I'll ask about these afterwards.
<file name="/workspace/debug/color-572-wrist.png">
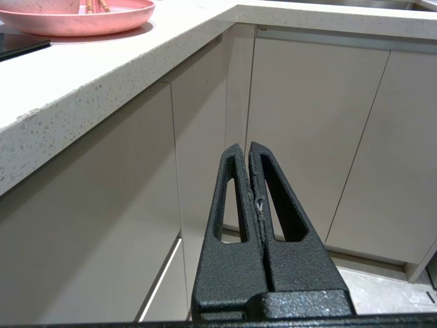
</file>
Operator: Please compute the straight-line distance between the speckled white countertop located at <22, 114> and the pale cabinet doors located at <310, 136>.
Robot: They're about 74.4 cm apart.
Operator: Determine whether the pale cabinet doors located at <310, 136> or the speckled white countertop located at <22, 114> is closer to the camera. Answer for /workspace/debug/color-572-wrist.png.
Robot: The speckled white countertop, I think.
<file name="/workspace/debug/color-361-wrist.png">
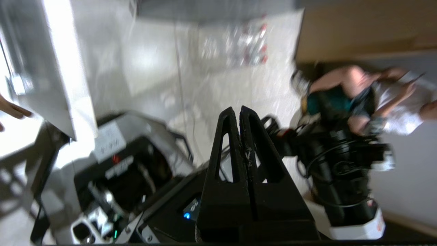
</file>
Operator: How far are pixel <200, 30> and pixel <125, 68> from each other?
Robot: That's roughly 45.6 cm.
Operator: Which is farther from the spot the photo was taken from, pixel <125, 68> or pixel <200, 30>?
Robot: Pixel <200, 30> is the farther one.
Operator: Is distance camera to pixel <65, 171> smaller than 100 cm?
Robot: Yes
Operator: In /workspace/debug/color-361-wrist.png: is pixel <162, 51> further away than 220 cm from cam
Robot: No
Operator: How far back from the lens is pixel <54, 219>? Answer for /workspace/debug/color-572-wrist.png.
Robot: Roughly 25.4 cm from the viewpoint.
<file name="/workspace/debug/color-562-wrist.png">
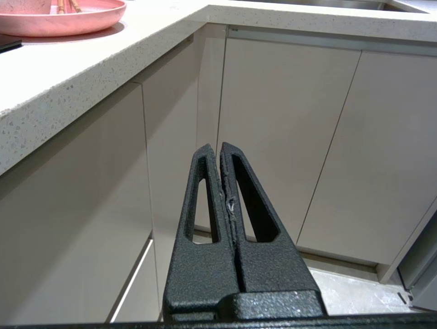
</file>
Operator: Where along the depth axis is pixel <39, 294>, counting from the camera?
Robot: Around 27.4 cm.
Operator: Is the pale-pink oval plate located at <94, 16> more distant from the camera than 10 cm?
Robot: Yes
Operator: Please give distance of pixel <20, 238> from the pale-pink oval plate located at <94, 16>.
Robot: Straight line: 26.1 cm.
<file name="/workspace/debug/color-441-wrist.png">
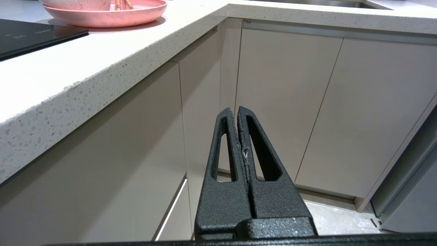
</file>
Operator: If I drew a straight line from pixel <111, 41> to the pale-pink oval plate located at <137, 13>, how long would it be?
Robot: Straight line: 8.5 cm.
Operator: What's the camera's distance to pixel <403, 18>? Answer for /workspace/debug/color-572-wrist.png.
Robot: Depth: 60.4 cm.
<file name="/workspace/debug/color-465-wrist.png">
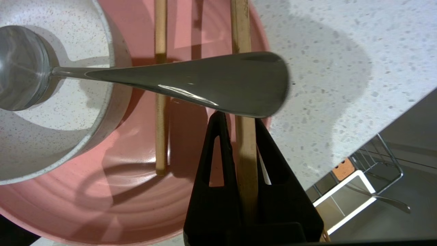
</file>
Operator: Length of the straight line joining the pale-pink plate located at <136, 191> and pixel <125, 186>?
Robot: 1.0 cm
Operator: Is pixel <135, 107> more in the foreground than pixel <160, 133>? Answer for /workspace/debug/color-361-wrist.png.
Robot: No
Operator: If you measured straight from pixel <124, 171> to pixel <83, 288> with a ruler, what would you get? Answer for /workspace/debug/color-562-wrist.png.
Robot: Roughly 16.4 cm in a straight line.
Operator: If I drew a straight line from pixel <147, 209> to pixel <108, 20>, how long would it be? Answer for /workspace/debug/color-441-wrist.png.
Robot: About 32.9 cm.
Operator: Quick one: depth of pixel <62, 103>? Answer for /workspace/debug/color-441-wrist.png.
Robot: Around 17.8 cm.
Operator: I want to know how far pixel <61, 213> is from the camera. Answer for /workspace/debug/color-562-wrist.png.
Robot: Close to 28.9 cm.
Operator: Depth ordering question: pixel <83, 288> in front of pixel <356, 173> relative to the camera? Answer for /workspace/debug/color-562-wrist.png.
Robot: Yes
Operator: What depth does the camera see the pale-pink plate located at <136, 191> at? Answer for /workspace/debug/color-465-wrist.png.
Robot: The camera is 16.7 cm from the pale-pink plate located at <136, 191>.
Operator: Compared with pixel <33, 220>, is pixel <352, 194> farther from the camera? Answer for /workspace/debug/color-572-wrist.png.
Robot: Yes
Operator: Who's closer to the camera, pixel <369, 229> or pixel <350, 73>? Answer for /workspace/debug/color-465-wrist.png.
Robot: Pixel <350, 73> is nearer.
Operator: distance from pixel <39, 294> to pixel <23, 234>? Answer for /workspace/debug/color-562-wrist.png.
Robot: Somewhere around 7.7 cm.
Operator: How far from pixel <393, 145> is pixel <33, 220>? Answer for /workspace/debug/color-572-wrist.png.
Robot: Approximately 81.8 cm.
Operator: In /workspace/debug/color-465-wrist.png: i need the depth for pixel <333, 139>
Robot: Roughly 18.0 cm.
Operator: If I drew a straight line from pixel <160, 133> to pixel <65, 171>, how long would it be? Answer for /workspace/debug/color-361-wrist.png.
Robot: It's about 31.7 cm.
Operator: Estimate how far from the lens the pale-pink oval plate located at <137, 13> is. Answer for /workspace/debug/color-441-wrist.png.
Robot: It's roughly 34.1 cm from the lens.
